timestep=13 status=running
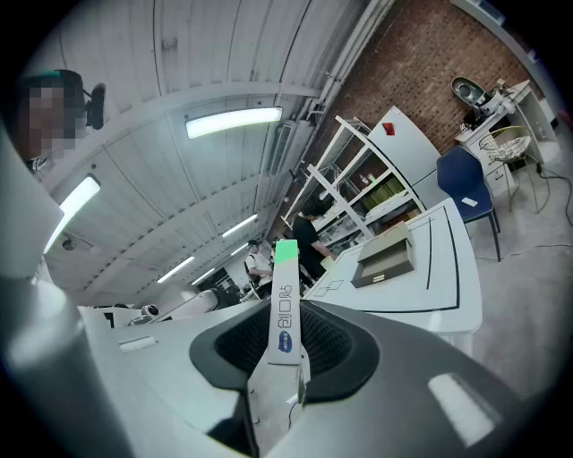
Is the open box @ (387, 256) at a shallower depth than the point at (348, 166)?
Yes.
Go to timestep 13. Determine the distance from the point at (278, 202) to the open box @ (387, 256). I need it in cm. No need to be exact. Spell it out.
Four hundred fifty-two centimetres.
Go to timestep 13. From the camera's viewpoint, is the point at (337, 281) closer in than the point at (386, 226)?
Yes.
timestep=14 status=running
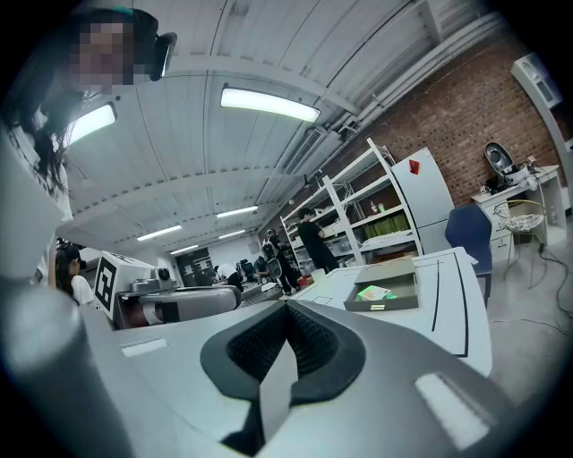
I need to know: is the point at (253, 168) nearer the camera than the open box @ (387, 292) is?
No.
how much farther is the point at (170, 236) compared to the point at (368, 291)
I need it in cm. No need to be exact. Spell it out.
Three hundred fifty-one centimetres.
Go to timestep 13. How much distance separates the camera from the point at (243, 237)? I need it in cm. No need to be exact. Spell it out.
Five hundred forty-eight centimetres.
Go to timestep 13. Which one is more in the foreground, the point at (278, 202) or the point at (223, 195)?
The point at (223, 195).
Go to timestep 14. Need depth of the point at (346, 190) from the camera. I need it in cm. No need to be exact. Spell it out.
Two hundred fifty-seven centimetres.
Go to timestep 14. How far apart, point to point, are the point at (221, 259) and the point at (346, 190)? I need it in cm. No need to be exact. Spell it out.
Four hundred seventy-nine centimetres.
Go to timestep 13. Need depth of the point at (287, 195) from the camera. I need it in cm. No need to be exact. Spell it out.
Four hundred thirty-three centimetres.
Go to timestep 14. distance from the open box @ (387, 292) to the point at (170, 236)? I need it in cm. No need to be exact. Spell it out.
Five hundred seventy-two centimetres.
